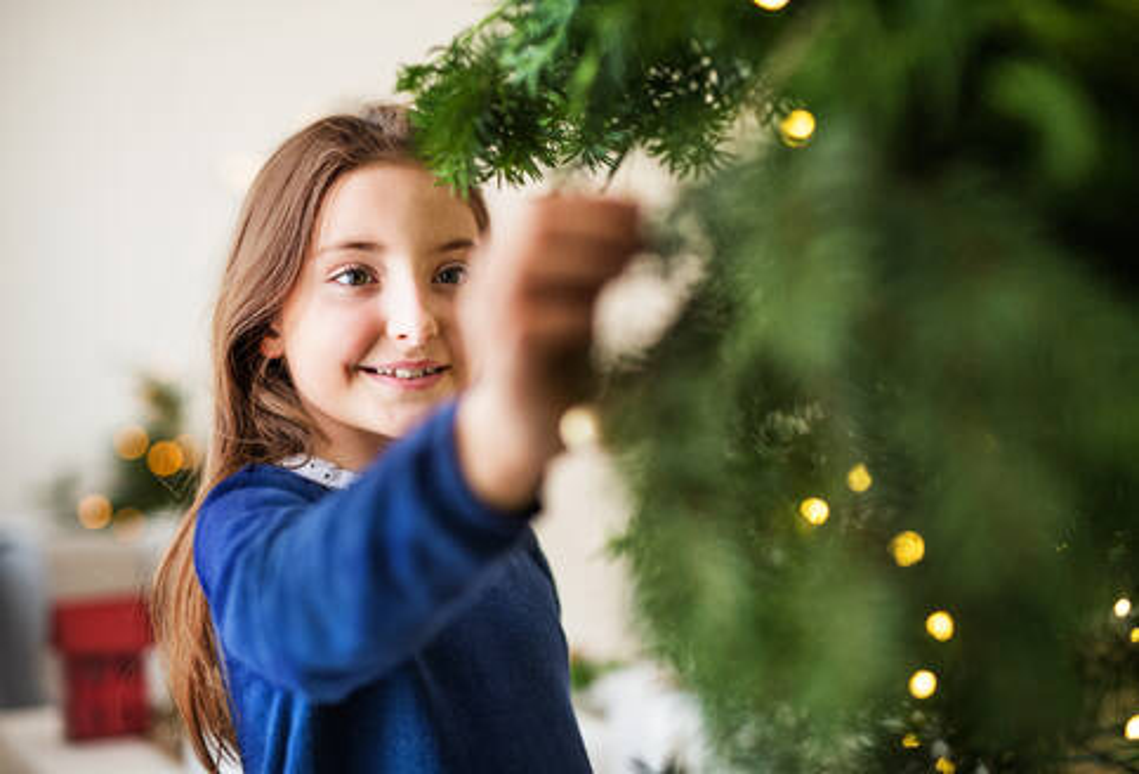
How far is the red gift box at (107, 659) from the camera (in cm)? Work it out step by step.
Edges: (102, 596), (102, 739)
Actual span: about 29.9 cm
Span in the image = 739 - 596 = 143 px
Focal length: about 1070 px
Distance = focal length * actual span / span in the image = 1070 * 29.9 / 143 = 223.7 cm
